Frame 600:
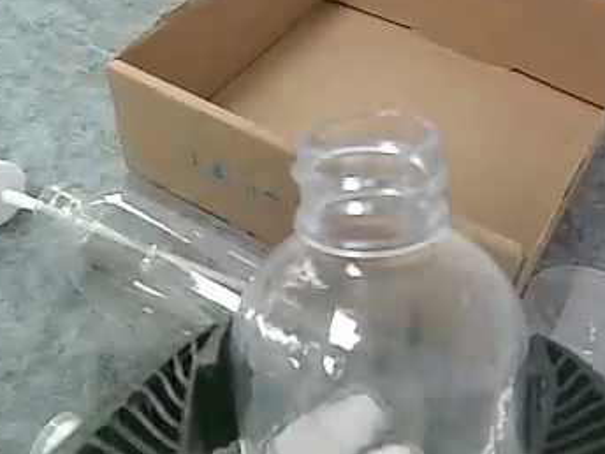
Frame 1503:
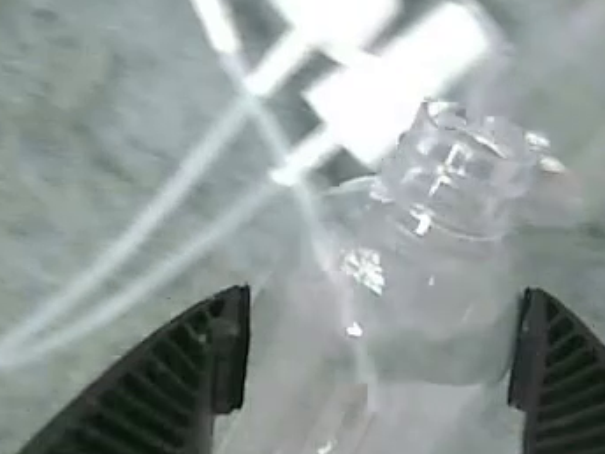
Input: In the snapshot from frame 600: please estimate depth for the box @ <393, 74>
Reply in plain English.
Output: The camera is 356 mm from the box @ <393, 74>.
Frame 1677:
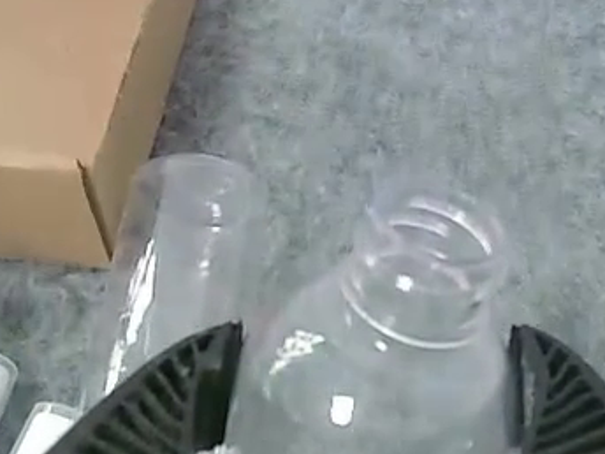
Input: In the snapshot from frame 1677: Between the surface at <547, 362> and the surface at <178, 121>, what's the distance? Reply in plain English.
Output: approx 181 mm
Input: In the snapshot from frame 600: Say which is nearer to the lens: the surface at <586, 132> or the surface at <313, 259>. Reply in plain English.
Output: The surface at <313, 259>.
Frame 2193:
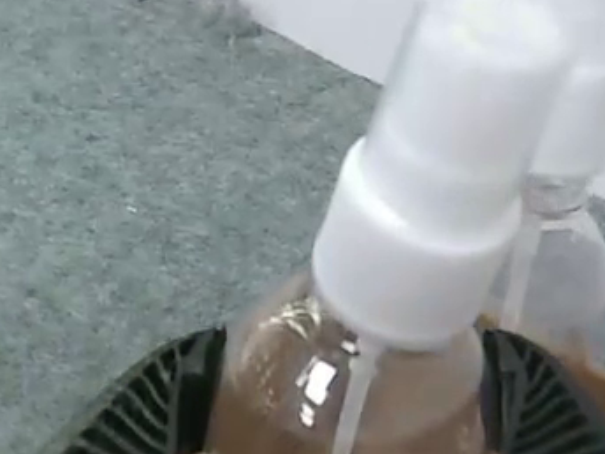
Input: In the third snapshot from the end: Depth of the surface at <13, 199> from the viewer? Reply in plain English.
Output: That's 198 mm.
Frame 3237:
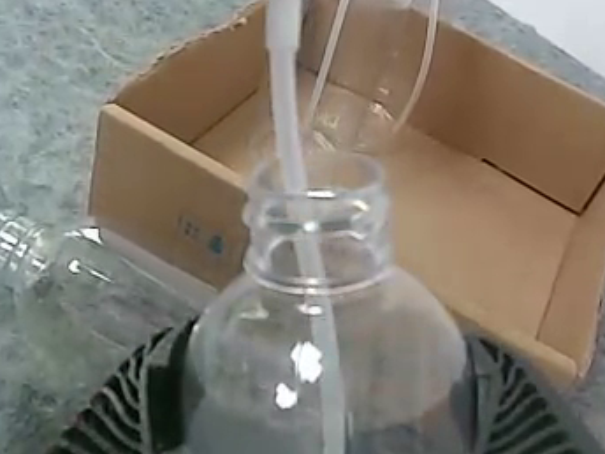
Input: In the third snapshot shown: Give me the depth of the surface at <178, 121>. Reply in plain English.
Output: That's 270 mm.
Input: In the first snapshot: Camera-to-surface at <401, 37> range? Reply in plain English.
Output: It's roughly 374 mm from the lens.
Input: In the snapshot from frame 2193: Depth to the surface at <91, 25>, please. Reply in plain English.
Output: It's 396 mm away.
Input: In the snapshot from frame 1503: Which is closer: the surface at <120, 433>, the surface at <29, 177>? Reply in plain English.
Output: Closer: the surface at <120, 433>
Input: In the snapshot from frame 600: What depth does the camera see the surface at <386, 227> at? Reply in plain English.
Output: It's about 117 mm away.
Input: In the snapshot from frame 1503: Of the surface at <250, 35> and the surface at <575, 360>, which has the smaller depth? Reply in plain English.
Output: The closer one is the surface at <575, 360>.
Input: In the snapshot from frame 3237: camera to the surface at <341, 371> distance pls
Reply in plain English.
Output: That's 115 mm.
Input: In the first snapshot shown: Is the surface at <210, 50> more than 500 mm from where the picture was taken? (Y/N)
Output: N
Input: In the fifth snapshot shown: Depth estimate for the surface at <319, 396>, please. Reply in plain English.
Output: The depth is 114 mm.
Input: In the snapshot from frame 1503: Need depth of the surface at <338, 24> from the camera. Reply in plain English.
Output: That's 182 mm.
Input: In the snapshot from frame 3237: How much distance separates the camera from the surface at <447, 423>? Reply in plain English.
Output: About 116 mm from the camera.
